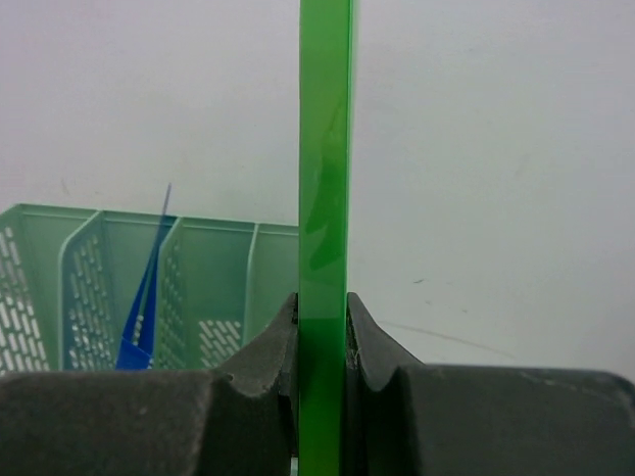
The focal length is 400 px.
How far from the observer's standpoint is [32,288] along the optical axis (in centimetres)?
42.4

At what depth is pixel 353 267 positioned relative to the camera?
0.50 metres

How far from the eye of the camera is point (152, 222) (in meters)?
0.41

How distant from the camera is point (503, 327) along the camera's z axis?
1.501 feet

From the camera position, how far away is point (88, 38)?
513 millimetres

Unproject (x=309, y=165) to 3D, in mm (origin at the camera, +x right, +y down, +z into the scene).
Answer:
(-2, -18, 99)

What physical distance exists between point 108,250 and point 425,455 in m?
0.45

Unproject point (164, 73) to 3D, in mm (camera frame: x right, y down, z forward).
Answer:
(-187, -202, 493)

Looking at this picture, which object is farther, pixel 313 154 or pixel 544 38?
pixel 544 38

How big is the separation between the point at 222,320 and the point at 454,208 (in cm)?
29.2

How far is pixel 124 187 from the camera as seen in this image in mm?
581

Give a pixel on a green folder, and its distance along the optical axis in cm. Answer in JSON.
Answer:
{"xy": [326, 146], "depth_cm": 9.8}

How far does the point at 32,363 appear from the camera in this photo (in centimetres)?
43.6

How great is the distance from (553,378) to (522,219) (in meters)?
0.42

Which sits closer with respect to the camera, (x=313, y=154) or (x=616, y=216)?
(x=313, y=154)

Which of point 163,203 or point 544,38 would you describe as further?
point 163,203

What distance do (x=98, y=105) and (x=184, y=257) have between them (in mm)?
279

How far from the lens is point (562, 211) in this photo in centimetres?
39.4
